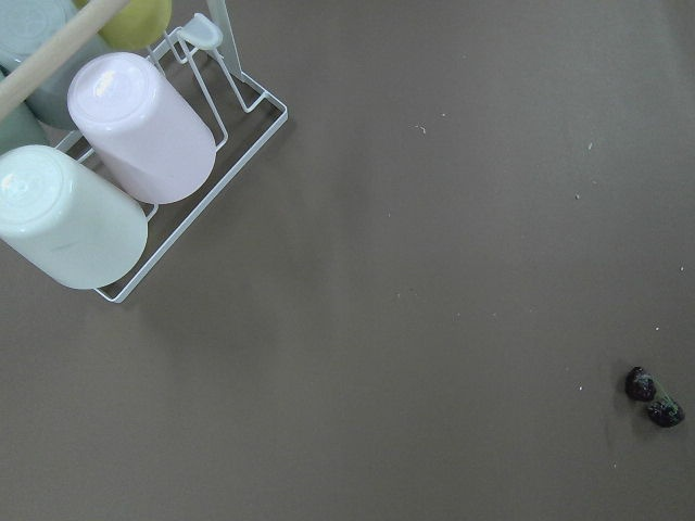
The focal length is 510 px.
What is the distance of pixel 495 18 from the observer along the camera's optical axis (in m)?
0.511

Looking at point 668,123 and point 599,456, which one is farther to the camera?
point 668,123

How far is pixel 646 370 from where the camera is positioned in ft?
1.472

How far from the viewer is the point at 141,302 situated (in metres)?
0.426

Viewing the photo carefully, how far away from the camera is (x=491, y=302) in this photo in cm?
45.0

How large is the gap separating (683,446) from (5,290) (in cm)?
59.4

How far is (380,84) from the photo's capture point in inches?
19.14

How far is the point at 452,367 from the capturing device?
43.6 centimetres

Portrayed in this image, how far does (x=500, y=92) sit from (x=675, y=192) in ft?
0.641

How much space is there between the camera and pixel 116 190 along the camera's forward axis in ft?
1.087

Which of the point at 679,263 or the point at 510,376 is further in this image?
the point at 679,263

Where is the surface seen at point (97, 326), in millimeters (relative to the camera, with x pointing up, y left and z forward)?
(-52, 208, 419)

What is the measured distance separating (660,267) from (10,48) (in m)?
0.540

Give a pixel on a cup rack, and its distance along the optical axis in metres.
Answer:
(245, 159), 0.458 metres

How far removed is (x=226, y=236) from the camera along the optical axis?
0.444 meters

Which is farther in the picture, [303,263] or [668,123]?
[668,123]

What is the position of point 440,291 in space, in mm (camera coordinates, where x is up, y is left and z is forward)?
(-25, -82, 449)

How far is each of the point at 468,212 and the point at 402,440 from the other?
0.691 ft
